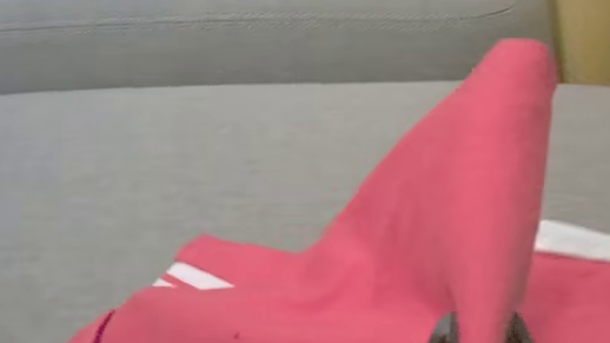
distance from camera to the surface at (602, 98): 0.365 m
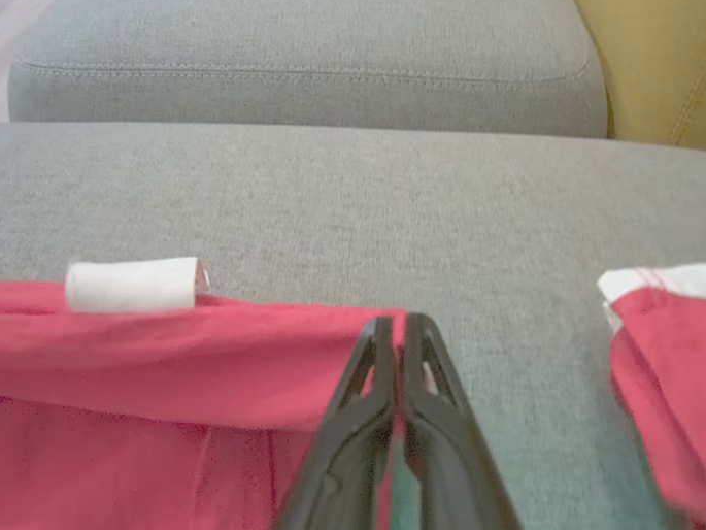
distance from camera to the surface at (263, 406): 0.129 m
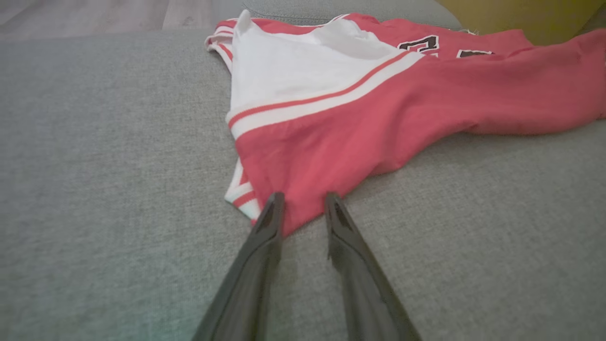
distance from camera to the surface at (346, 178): 0.107 m
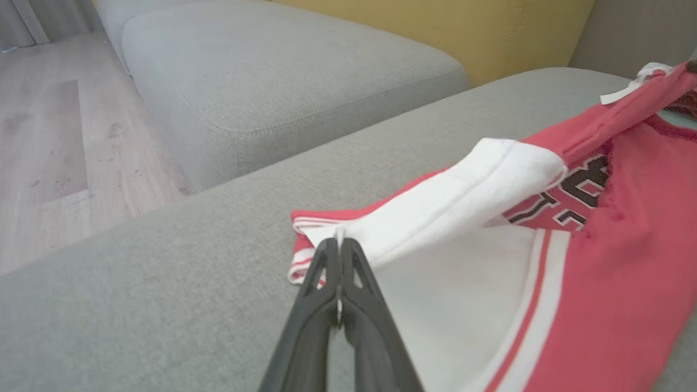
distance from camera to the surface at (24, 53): 2.102 m
